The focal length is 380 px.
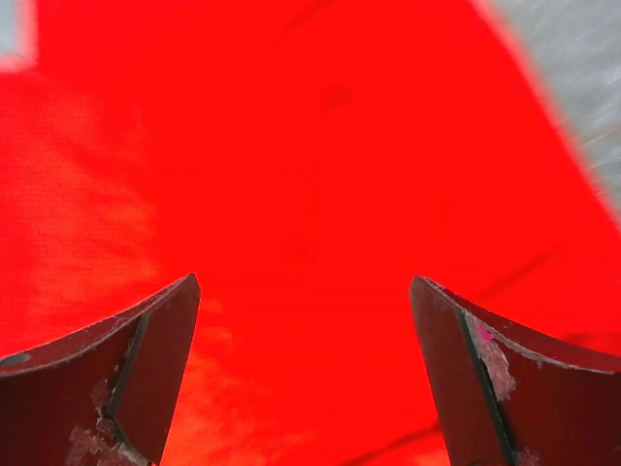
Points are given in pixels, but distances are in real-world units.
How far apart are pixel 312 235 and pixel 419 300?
0.06 m

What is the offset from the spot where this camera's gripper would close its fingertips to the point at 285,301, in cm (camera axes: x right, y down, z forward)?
(-0.9, 1.2, 3.7)

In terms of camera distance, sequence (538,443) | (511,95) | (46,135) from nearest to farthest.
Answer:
(538,443) → (511,95) → (46,135)

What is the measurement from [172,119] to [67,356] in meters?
0.14

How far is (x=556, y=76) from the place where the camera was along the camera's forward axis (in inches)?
6.62

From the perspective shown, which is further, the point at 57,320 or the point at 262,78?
the point at 57,320

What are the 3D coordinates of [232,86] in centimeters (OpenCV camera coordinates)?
(-3.6, -7.0, 18.0)

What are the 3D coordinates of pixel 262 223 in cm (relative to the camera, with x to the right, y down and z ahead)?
(-2.2, -0.5, 18.4)

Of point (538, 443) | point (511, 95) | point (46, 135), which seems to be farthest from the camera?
point (46, 135)

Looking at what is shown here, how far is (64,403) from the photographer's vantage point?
0.224 feet

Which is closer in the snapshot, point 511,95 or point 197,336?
point 511,95

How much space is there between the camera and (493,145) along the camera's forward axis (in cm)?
17.0

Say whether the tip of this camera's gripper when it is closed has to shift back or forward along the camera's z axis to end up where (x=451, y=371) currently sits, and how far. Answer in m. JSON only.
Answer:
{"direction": "back", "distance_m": 0.039}

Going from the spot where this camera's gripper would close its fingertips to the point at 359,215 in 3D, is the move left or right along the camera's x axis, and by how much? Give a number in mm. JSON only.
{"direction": "right", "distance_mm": 26}

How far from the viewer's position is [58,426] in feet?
0.22

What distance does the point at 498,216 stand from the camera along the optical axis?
172mm

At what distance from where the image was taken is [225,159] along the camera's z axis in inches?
7.24

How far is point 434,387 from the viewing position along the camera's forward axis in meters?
0.13

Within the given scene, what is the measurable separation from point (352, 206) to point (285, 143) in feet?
0.14

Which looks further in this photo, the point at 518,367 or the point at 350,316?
the point at 350,316

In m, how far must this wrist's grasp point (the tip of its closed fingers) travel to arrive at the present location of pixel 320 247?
0.04

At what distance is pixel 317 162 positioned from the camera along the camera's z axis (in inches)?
7.01

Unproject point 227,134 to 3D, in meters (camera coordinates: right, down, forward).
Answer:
(-0.039, -0.048, 0.183)

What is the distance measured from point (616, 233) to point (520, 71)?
0.277 feet

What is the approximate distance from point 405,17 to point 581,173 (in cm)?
10.6

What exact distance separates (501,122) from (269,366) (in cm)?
15.9

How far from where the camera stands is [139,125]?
186 millimetres
